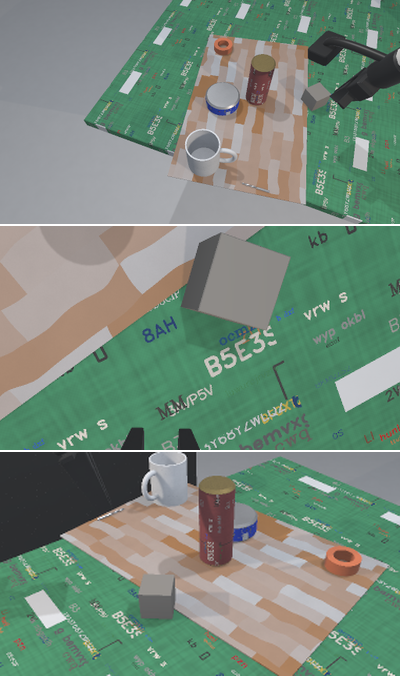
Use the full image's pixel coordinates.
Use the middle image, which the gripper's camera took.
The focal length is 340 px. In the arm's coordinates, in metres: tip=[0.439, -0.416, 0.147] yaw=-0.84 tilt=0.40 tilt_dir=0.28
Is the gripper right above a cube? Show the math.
Cube: at (235, 281)
Where the gripper would land: (128, 360)
Error right in the picture ≈ 0.056 m
Error up in the picture ≈ 0.053 m
Picture right, in the arm's axes = (cos(yaw), sin(yaw)) = (cos(-0.84), sin(-0.84)) = (0.667, -0.745)
Picture up, in the arm's axes = (-sin(yaw), cos(yaw)) = (0.745, 0.667)
Move = error right × picture right + error up × picture up = 0.056 × (0.667, -0.745) + 0.053 × (0.745, 0.667) = (0.077, -0.006) m
Goal = tip + move = (0.439, -0.416) + (0.077, -0.006) = (0.516, -0.422) m
Distance to move = √(0.077² + (-0.006)²) = 0.077 m
Lined up (within 0.02 m)? 0.077 ≥ 0.02, so no
